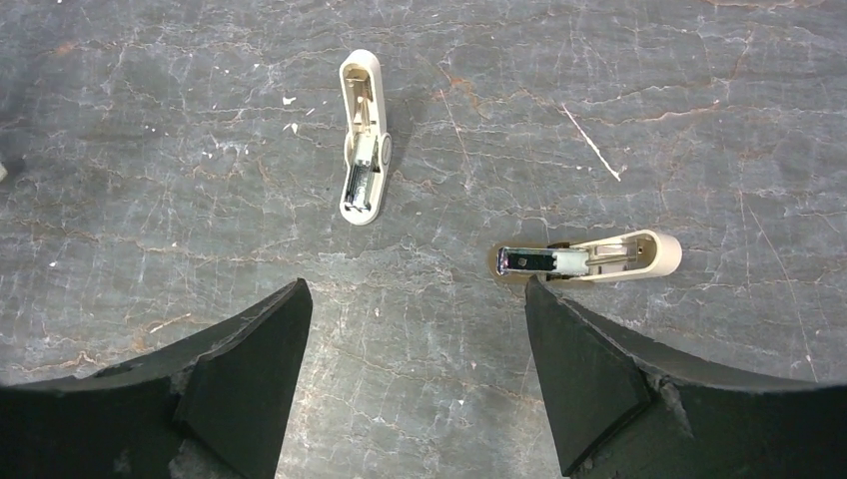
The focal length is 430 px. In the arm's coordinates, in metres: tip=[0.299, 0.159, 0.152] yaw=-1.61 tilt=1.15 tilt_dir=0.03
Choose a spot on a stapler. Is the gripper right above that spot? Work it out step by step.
Stapler: pixel (364, 140)
Going straight down, the gripper lands at: (449, 319)
Offset right in the image ~ -0.056 m
Offset up in the image ~ 0.122 m
Image right, in the arm's axes = (cos(yaw), sin(yaw)) = (cos(-1.61), sin(-1.61)) = (-0.039, -0.999)
Image up, in the arm's axes = (-sin(yaw), cos(yaw)) = (0.999, -0.039)
Move = offset right * image right + offset up * image up = -0.056 * (-0.039, -0.999) + 0.122 * (0.999, -0.039) = (0.124, 0.051) m
New position = tip + move = (0.299, 0.159) + (0.124, 0.051) = (0.423, 0.210) m
Distance to move = sqrt(0.124**2 + 0.051**2) = 0.134 m
Lined up (within 0.02 m)? 0.134 >= 0.02, so no
